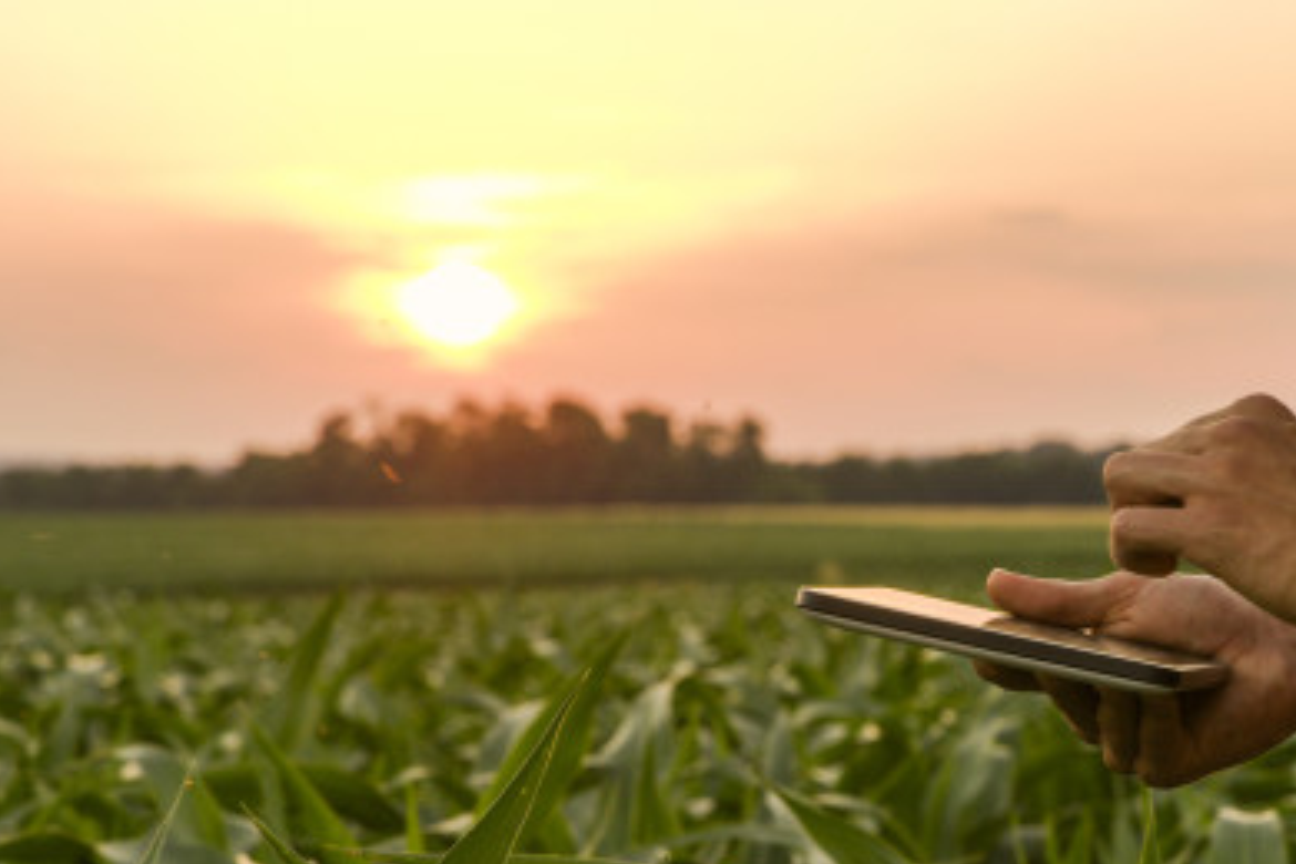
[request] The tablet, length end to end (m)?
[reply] Roughly 0.22 metres
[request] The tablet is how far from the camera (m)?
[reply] Roughly 1.81 metres
